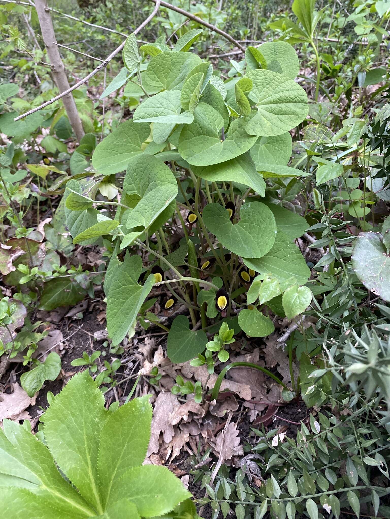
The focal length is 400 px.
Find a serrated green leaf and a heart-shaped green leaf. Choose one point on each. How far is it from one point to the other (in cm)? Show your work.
Serrated green leaf: pixel (78, 434), depth ≈ 37.1 cm
Heart-shaped green leaf: pixel (125, 297), depth ≈ 41.9 cm
Difference across the image ≈ 13.0 cm
Depth difference = 41.9 − 37.1 = 4.8 cm
Distance = √(difference across the image² + depth difference²) = √(13.0² + 4.8²) = 13.9 cm
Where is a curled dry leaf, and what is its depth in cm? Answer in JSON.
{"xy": [162, 421], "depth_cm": 48.3}
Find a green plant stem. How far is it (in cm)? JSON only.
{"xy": [238, 365], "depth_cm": 44.0}
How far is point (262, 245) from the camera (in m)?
0.419
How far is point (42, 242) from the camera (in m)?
0.699
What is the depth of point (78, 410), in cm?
37.7
